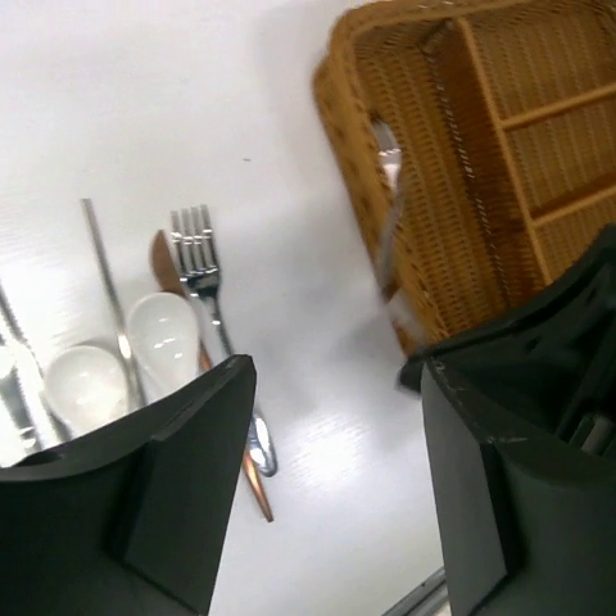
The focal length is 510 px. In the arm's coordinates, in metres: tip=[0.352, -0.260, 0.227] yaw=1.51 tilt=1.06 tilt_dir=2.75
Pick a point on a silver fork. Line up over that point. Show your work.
Silver fork: at (193, 236)
Spot straight below the gripper: (192, 362)
Offset right in the picture ≈ -0.001 m
Offset up in the picture ≈ 0.083 m
Picture right, in the arm's axes = (cos(yaw), sin(yaw)) = (cos(1.51), sin(1.51)) = (0.061, 0.998)
Picture up, in the arm's axes = (-sin(yaw), cos(yaw)) = (-0.998, 0.061)
Move = offset right × picture right + offset up × picture up = -0.001 × (0.061, 0.998) + 0.083 × (-0.998, 0.061) = (-0.083, 0.004) m
New position = tip + move = (0.352, -0.260) + (-0.083, 0.004) = (0.269, -0.256) m
Distance to move = √((-0.083)² + 0.004²) = 0.083 m
Lined up before the move (within 0.02 m)? 0.083 ≥ 0.02, so no
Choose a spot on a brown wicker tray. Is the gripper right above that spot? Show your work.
Brown wicker tray: at (506, 99)
Spot straight below the gripper: (192, 362)
Offset right in the picture ≈ 0.272 m
Offset up in the picture ≈ 0.243 m
Picture right, in the arm's axes = (cos(yaw), sin(yaw)) = (cos(1.51), sin(1.51)) = (0.061, 0.998)
Picture up, in the arm's axes = (-sin(yaw), cos(yaw)) = (-0.998, 0.061)
Move = offset right × picture right + offset up × picture up = 0.272 × (0.061, 0.998) + 0.243 × (-0.998, 0.061) = (-0.226, 0.286) m
New position = tip + move = (0.352, -0.260) + (-0.226, 0.286) = (0.126, 0.026) m
Distance to move = √((-0.226)² + 0.286²) = 0.365 m
Lined up (within 0.02 m)? 0.365 ≥ 0.02, so no
